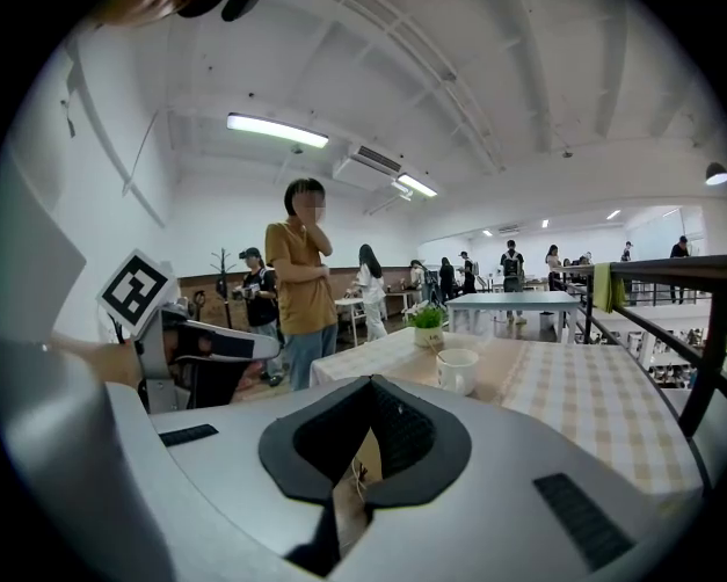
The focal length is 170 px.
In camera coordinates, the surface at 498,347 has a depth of 51cm.
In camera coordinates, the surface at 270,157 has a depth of 214cm.
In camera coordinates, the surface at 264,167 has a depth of 236cm.
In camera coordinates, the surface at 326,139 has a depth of 172cm.
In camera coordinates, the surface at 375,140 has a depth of 216cm.
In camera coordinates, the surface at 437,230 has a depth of 383cm.
